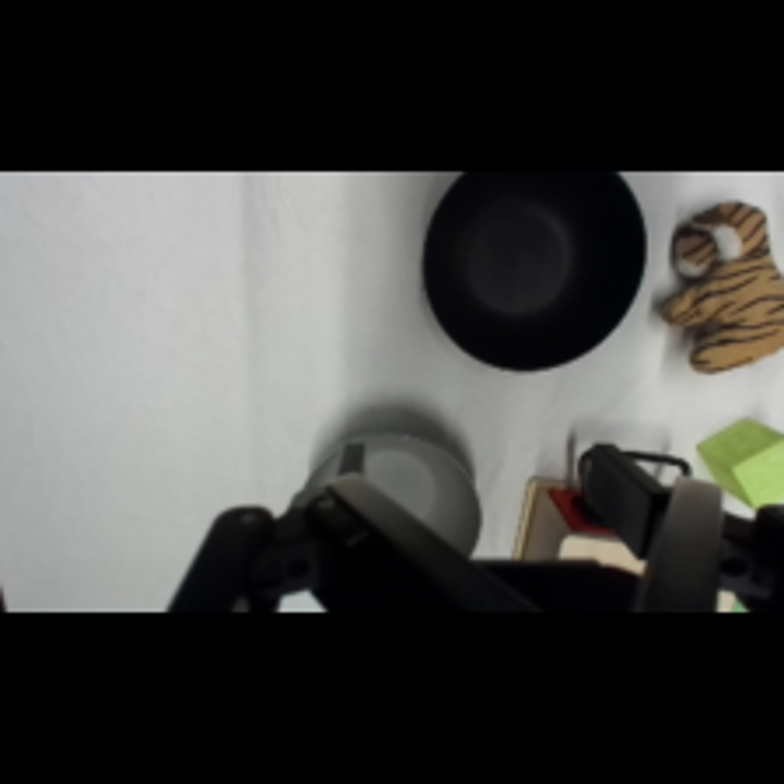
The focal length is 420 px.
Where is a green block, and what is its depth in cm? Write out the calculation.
Location: (747, 460)
Edge pixels: (742, 421), (742, 502)
Size in pixels = 502 - 421 = 81 px
Real size: about 7.8 cm
Depth = focal length * real size / size in pixels = 420 * 7.8 / 81 = 40.4 cm
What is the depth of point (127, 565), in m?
0.517
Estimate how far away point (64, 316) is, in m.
0.442
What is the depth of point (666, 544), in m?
0.084
